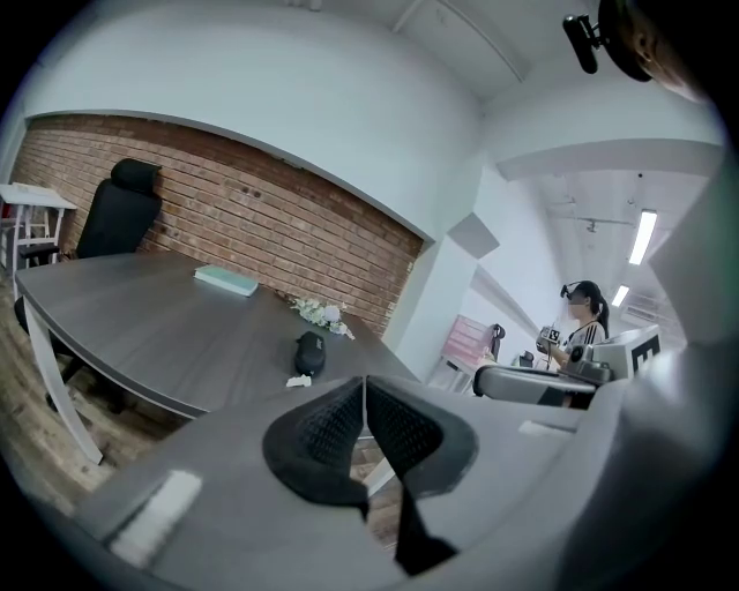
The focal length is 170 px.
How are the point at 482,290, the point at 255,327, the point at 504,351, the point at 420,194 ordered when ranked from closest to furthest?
1. the point at 255,327
2. the point at 420,194
3. the point at 482,290
4. the point at 504,351

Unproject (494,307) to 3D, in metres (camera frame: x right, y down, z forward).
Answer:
(1.508, 0.182, 1.764)

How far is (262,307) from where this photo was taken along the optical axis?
60.3 cm

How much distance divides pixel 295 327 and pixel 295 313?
140 millimetres

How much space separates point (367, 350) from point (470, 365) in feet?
3.083

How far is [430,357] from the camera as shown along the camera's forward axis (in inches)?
47.40

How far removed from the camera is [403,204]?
36.89 inches

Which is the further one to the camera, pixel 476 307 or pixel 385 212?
pixel 476 307

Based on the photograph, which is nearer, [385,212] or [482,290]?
[385,212]

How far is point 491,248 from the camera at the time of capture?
1.083 metres

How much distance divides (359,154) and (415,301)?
2.993ft

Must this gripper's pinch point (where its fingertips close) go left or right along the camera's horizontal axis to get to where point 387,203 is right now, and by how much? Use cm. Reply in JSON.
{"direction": "right", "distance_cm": 11.1}

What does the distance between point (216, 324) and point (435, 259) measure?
110.2cm

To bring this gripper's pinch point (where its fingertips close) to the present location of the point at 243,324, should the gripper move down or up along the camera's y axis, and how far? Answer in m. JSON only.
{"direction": "down", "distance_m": 0.039}

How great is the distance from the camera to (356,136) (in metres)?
0.745

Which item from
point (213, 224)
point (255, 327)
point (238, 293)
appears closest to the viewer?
point (255, 327)

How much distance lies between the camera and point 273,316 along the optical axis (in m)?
0.570

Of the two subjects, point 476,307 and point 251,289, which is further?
point 476,307

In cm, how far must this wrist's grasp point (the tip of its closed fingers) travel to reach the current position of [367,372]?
42.9

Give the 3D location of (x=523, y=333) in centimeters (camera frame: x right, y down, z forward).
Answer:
(275.3, 71.6, 238.7)

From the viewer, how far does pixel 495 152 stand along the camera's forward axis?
897 mm

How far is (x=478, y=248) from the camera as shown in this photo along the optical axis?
1.103 m

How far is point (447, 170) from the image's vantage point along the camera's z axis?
1004 mm

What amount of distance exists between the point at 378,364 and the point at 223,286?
0.664 m

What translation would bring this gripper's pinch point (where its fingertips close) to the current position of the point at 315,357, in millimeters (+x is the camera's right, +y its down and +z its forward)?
(-114, 85, 239)

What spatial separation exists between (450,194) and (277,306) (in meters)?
1.263

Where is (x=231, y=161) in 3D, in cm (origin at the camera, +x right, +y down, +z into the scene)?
(-70.9, -69.5, 65.0)
